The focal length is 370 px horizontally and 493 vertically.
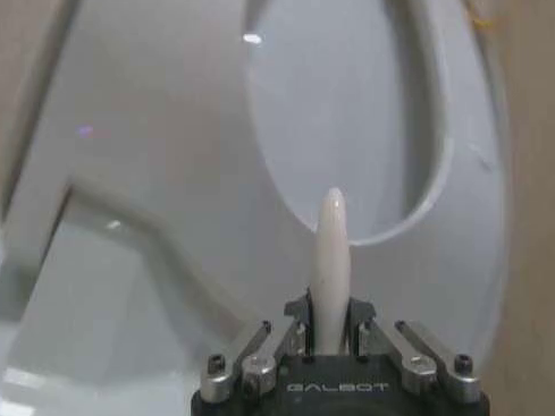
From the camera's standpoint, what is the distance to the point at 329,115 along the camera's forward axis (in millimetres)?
369

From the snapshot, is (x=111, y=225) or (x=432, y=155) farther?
(x=432, y=155)

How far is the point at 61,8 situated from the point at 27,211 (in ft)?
0.305

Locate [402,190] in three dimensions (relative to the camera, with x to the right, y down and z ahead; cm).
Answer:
(12.9, -1.3, 37.3)

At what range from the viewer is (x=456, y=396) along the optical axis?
0.383 ft

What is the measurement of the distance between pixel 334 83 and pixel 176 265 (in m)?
0.210

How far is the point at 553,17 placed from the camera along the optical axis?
0.695 meters

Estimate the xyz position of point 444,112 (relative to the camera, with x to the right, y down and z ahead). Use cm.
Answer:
(16.1, -7.0, 34.4)

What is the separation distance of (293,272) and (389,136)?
17.7 centimetres

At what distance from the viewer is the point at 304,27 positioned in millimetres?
369

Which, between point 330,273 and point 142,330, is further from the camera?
point 142,330

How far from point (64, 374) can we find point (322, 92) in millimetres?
273

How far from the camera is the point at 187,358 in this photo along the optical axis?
287 mm

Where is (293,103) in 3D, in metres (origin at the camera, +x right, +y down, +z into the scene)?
(0.014, -0.075, 0.353)

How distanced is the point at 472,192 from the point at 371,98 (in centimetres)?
12.8

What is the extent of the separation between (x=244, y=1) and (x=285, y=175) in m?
0.119

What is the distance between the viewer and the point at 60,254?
24.6cm

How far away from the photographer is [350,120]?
1.241 ft

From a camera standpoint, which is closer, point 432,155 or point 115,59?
point 115,59

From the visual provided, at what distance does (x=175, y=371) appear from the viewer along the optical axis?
0.281 metres

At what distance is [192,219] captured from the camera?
0.864 feet

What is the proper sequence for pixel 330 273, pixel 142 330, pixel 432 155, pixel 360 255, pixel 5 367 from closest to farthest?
pixel 330 273 → pixel 5 367 → pixel 142 330 → pixel 360 255 → pixel 432 155

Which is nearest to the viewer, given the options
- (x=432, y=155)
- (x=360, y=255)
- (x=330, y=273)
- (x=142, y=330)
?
(x=330, y=273)
